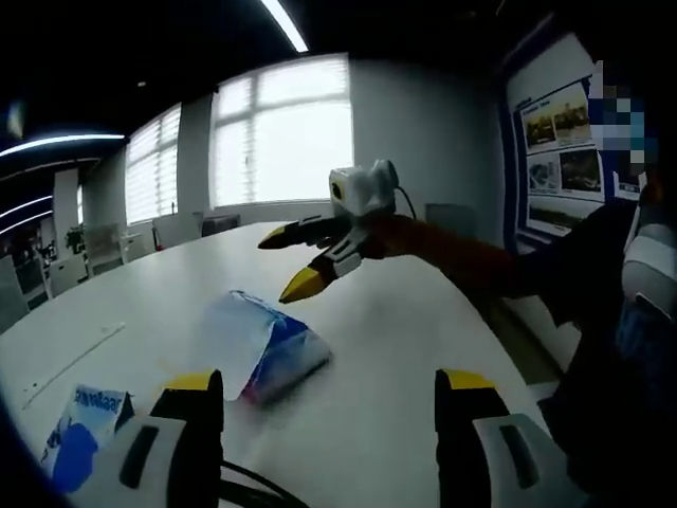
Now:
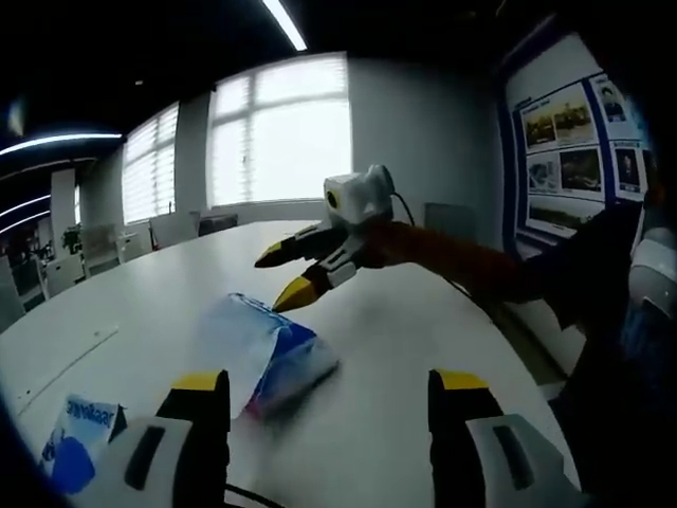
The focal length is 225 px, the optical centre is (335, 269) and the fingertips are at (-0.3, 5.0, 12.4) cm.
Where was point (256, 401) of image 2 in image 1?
[253, 387]
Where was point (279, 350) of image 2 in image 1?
[274, 341]
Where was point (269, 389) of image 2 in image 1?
[265, 376]
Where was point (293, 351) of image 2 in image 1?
[287, 342]
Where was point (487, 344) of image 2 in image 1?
[481, 340]
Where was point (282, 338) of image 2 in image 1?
[277, 330]
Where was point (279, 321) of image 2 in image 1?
[275, 315]
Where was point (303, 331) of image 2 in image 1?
[296, 324]
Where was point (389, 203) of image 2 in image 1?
[393, 197]
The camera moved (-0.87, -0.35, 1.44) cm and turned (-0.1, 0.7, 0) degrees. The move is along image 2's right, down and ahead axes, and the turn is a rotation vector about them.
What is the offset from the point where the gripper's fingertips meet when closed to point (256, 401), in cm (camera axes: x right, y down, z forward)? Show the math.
In image 1: (253, 387)
Lens distortion: too large to triangulate
Depth ~ 14.0 cm
Right of the camera ~ -6.0 cm
Down from the camera ~ 9.9 cm
Offset = (right, down, depth) - fingertips = (-6.0, 9.9, 14.0) - (-0.3, 5.0, 12.4) = (-5.7, 4.9, 1.6) cm
Between the fingers? no
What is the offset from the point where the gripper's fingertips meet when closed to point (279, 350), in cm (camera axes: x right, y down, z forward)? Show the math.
In image 1: (274, 341)
Lens distortion: too large to triangulate
Depth ~ 15.9 cm
Right of the camera ~ -4.3 cm
Down from the camera ~ 6.2 cm
Offset = (right, down, depth) - fingertips = (-4.3, 6.2, 15.9) - (-0.3, 5.0, 12.4) = (-4.0, 1.2, 3.5) cm
Between the fingers? no
